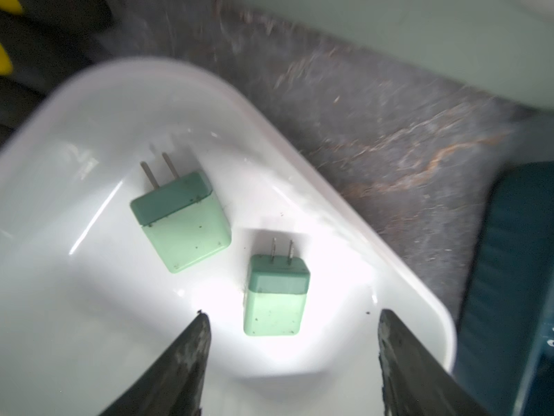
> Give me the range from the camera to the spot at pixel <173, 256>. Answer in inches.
About 5.5 inches from the camera.
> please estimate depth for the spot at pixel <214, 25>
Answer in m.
I'd say 0.145 meters.
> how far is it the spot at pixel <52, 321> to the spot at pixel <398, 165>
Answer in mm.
approx 244 millimeters
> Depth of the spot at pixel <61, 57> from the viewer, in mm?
Estimated at 120 millimeters.
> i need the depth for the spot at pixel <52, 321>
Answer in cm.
13.6 centimeters or so.
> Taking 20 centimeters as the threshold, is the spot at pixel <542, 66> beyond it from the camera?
No.
